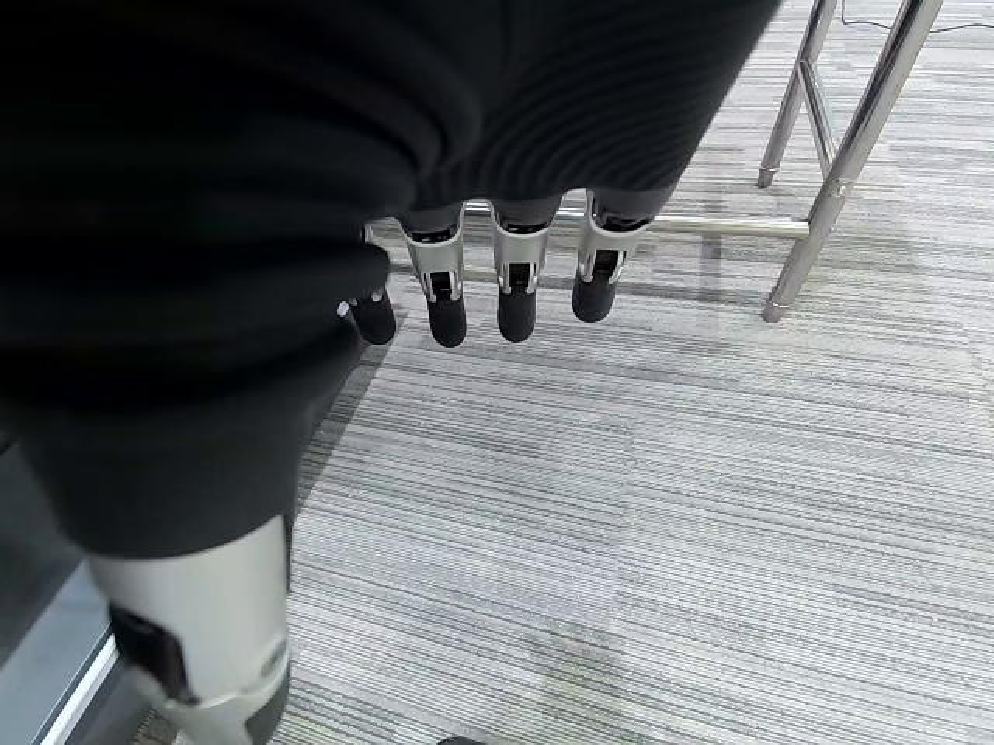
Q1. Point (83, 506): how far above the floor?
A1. 562 mm

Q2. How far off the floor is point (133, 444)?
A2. 568 mm

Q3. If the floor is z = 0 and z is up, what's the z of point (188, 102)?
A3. 592 mm

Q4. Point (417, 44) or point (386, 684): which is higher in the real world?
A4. Point (417, 44)

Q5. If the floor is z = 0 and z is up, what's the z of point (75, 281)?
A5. 581 mm

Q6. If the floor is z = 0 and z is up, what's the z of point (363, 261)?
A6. 572 mm

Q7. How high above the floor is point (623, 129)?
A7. 573 mm

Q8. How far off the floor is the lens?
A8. 607 mm

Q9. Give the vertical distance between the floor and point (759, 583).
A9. 0 mm

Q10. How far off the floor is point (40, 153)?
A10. 590 mm

